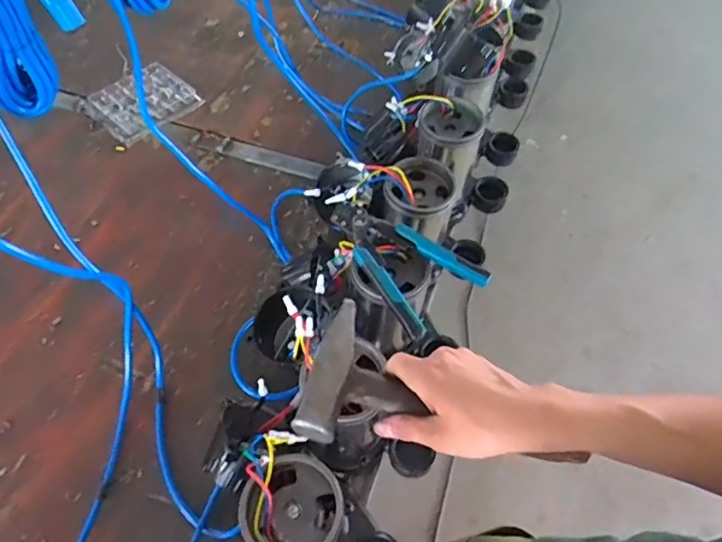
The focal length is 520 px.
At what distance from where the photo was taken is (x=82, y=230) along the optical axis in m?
0.85

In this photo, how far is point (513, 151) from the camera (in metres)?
0.92

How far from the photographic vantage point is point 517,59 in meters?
1.06

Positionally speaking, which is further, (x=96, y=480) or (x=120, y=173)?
(x=120, y=173)

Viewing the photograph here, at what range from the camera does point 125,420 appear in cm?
67.7

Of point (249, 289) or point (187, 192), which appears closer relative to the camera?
point (249, 289)

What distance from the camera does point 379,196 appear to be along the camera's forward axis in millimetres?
674

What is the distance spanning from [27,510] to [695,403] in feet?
2.36

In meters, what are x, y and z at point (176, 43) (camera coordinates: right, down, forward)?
(-0.425, -0.524, 1.184)

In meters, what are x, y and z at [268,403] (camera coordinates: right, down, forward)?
(-0.113, 0.163, 0.635)

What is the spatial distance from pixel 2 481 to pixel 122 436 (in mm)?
146

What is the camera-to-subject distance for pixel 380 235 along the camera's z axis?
60.1 cm

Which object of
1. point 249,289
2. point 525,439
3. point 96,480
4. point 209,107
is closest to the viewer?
point 525,439

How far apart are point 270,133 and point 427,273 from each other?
514mm

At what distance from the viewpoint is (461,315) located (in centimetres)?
159.6

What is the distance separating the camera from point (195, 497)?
2.073 ft

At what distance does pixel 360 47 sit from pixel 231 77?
0.950ft

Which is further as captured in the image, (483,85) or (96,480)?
(483,85)

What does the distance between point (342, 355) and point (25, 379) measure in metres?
0.51

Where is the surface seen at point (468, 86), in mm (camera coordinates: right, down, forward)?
(167, -286, 808)

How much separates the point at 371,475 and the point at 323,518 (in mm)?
148

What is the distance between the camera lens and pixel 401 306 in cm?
55.0

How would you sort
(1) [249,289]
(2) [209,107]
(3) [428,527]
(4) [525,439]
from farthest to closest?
1. (3) [428,527]
2. (2) [209,107]
3. (1) [249,289]
4. (4) [525,439]
